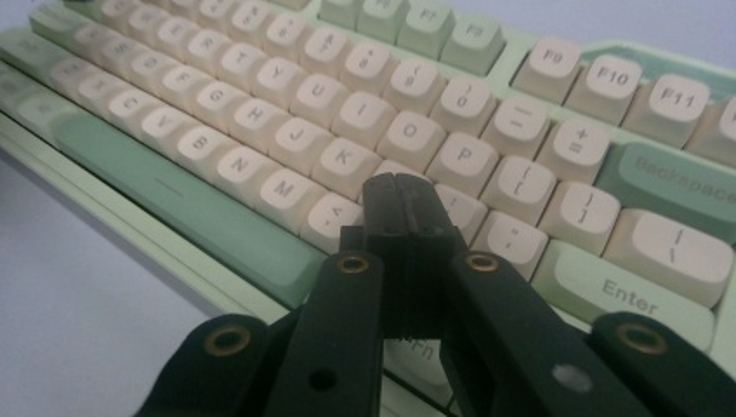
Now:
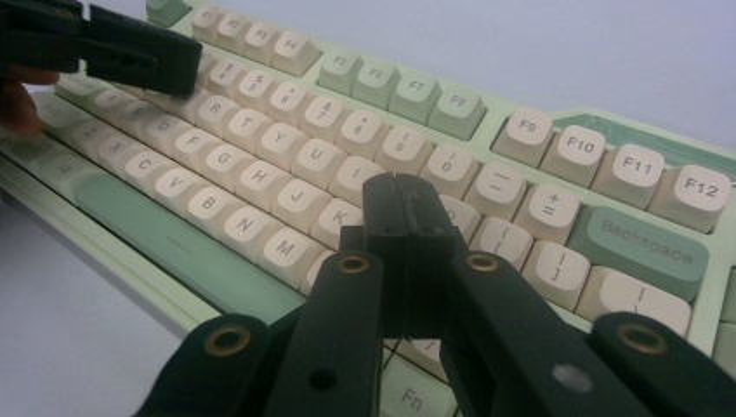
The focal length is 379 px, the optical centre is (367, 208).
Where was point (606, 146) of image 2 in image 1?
[641, 80]
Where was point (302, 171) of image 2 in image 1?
[302, 108]
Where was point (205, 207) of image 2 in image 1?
[196, 147]
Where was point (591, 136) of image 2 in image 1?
[625, 66]
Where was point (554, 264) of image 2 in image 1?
[581, 206]
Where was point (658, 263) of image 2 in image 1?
[699, 203]
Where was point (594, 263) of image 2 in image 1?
[625, 205]
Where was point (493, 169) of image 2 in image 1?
[514, 105]
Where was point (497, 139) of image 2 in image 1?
[517, 74]
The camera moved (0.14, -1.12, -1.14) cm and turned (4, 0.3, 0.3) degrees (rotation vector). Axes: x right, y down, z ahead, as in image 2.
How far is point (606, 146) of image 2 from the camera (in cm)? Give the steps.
In image 1: (641, 80)
Lens distortion: small
Corrected for the turn = (641, 80) rotated by (-4, -0.3, -0.3) degrees = (632, 108)
Shift in y = 108 - 146 = -38 px
Pixels from centre = 108 - 208 = -100 px
Depth = (focal length · move down - pixels from centre · move ahead) / shift = (379 · (-1.12) - (-100) · (-1.14)) / (-38) = (-424.48 - 114) / (-38) = -538.48 / (-38) = 14.2 cm
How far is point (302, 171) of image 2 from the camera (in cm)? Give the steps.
In image 1: (302, 108)
Lens distortion: small
Corrected for the turn = (302, 108) rotated by (-4, -0.3, -0.3) degrees = (301, 136)
Shift in y = 136 - 171 = -35 px
Pixels from centre = 136 - 208 = -72 px
Depth = (focal length · move down - pixels from centre · move ahead) / shift = (379 · (-1.12) - (-72) · (-1.14)) / (-35) = (-424.48 - 82.08) / (-35) = -506.56 / (-35) = 14.5 cm
